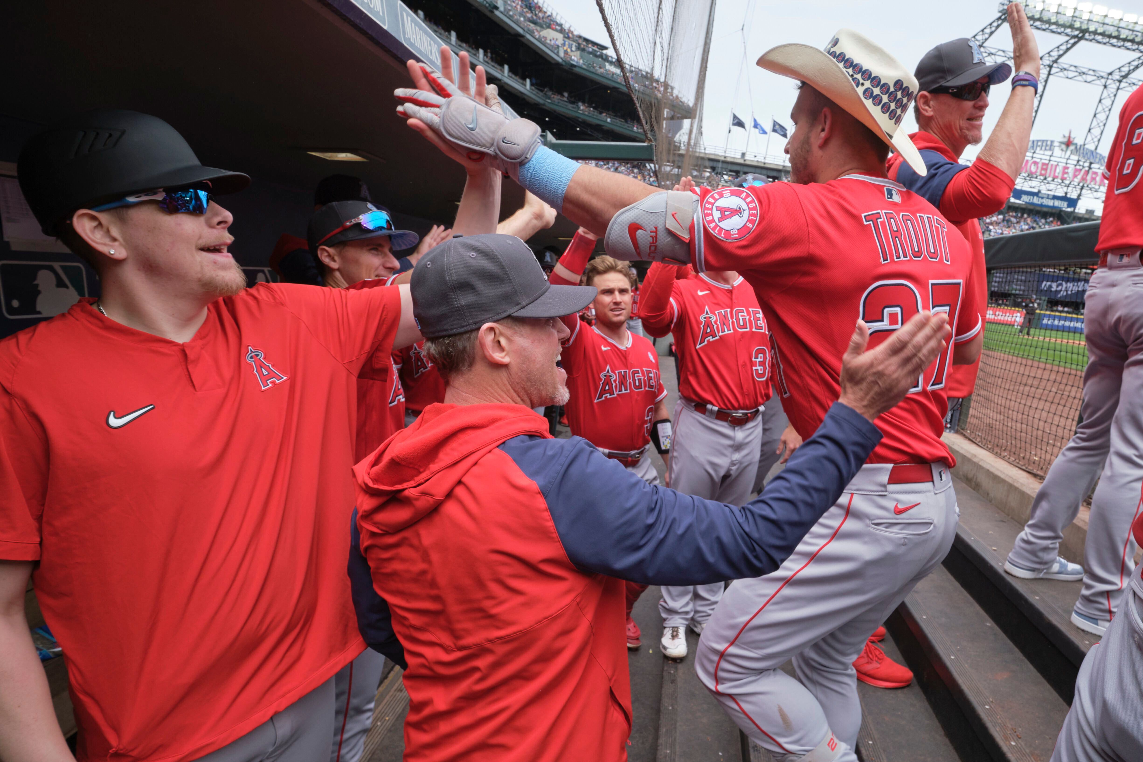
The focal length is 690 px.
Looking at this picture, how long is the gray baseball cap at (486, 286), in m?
~0.260 metres.
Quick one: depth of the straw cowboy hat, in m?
~1.084 metres.
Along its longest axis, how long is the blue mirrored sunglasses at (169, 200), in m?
~0.184 metres.
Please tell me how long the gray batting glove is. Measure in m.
~0.247 metres.
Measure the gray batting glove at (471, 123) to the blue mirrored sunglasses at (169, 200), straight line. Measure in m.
~0.472 metres.
